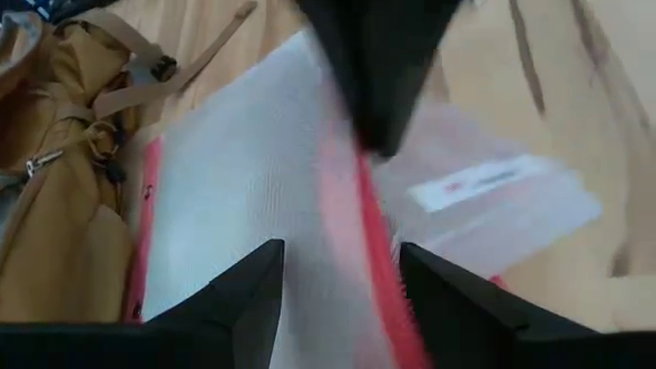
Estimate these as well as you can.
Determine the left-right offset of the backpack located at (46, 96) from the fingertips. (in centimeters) Left: 23.8cm.
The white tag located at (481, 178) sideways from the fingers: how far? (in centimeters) Right: 9.2cm.
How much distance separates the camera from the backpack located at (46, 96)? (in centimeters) 31.6cm.
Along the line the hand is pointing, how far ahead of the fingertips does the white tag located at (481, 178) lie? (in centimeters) 10.1cm.
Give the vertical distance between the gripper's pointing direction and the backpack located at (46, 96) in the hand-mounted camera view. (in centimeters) Up: 3.3cm.
